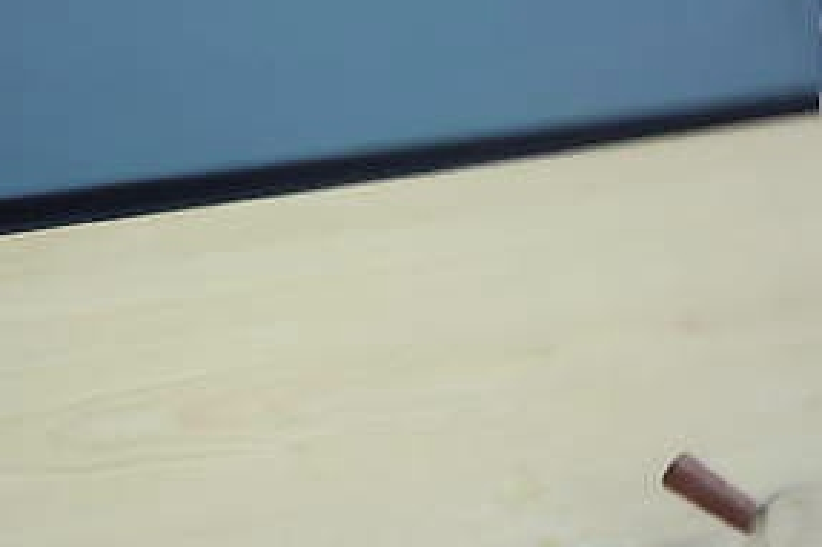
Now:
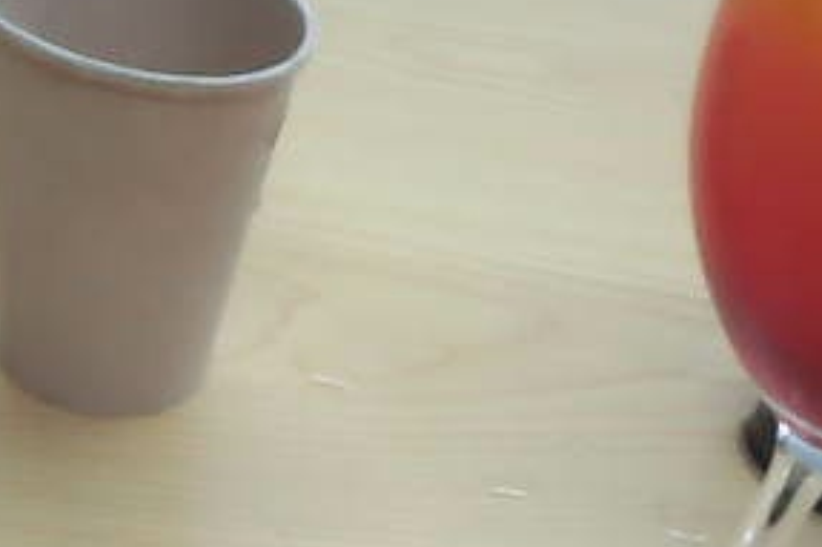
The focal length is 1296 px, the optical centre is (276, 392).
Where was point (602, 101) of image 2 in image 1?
[219, 441]
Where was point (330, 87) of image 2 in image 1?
[13, 514]
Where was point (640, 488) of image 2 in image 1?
out of view
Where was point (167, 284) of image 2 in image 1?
out of view
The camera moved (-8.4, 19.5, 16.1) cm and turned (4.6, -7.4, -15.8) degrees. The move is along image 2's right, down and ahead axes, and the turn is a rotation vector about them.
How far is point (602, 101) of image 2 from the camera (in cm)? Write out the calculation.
Match in image 1: (219, 441)
Lens distortion: small
Corrected for the turn = (219, 441) rotated by (-4.6, 7.4, 15.8) degrees = (359, 550)
Parallax in y = 550 - 101 = 449 px
Pixels from centre = 550 - 392 = 158 px
Depth = (focal length * move down - pixels from centre * move ahead) / parallax = (1296 * 19.5 - 158 * 16.1) / 449 = (25272 - 2543.8) / 449 = 22728.2 / 449 = 50.6 cm
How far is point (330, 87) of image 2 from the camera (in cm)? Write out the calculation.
Match in image 1: (13, 514)
Lens distortion: small
Corrected for the turn = (13, 514) rotated by (-4.6, 7.4, 15.8) degrees = (143, 562)
Parallax in y = 562 - 87 = 475 px
Pixels from centre = 562 - 392 = 170 px
Depth = (focal length * move down - pixels from centre * move ahead) / parallax = (1296 * 19.5 - 170 * 16.1) / 475 = (25272 - 2737) / 475 = 22535 / 475 = 47.4 cm
